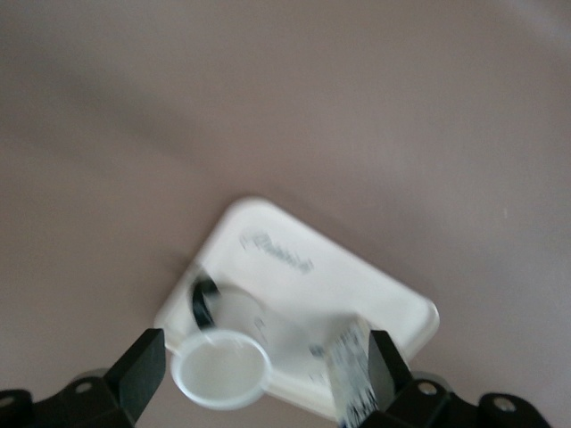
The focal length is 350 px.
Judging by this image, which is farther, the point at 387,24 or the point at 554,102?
the point at 554,102

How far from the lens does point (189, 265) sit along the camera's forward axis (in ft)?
1.280

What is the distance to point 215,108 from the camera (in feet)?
1.095

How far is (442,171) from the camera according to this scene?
382mm

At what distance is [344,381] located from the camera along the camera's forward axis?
387 millimetres

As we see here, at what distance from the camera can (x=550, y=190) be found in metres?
0.405

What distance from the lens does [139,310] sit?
404 mm

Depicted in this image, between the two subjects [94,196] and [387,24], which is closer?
[387,24]

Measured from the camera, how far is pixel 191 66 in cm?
31.8

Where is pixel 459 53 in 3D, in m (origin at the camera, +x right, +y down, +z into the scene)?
(0.169, -0.163, 0.338)

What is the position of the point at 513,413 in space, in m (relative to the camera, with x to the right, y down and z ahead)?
(0.060, 0.052, 0.091)

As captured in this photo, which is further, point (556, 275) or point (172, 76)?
point (556, 275)

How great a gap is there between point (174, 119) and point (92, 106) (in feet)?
0.246

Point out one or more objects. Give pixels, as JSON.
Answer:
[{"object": "cup", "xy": [221, 367]}]

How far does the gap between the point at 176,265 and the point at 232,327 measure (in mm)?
99

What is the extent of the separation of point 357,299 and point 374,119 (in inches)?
8.49

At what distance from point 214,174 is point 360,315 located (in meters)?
0.252

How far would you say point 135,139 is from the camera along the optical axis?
336 mm
